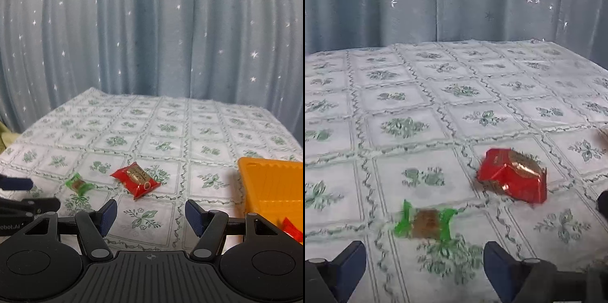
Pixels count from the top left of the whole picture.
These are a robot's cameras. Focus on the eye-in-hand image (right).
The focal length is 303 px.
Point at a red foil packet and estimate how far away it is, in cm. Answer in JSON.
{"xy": [513, 177], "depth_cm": 25.2}
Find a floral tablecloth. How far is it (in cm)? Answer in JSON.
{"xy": [312, 120], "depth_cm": 35.4}
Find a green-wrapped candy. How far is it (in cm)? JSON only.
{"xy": [426, 223], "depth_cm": 23.9}
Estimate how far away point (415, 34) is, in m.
0.631
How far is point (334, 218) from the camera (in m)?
0.239
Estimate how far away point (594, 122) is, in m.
0.369
